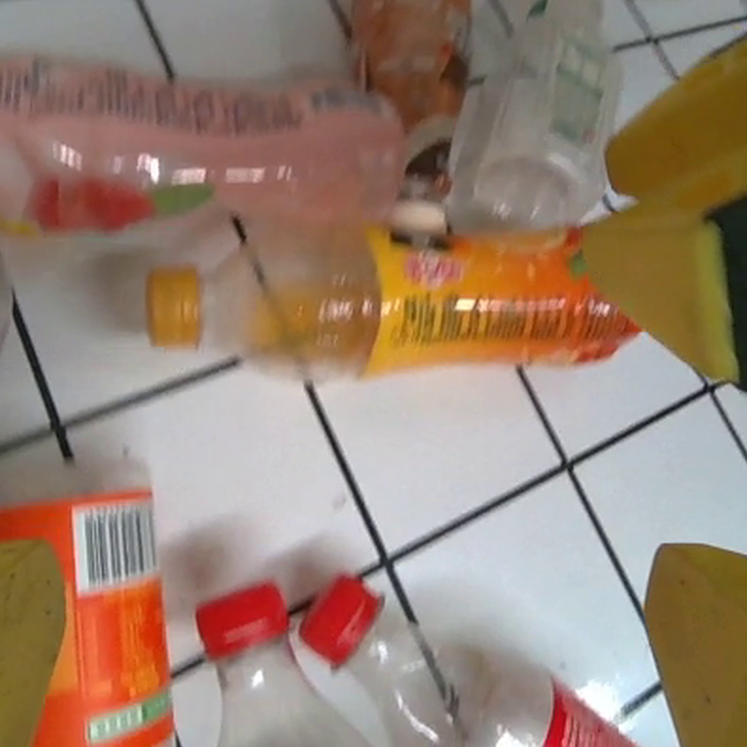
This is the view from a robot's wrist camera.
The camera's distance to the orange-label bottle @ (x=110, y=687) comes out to 8.4 inches.
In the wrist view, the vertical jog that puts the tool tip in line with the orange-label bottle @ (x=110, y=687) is 4.7 inches down.
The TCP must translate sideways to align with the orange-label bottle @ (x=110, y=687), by 2.7 inches left.
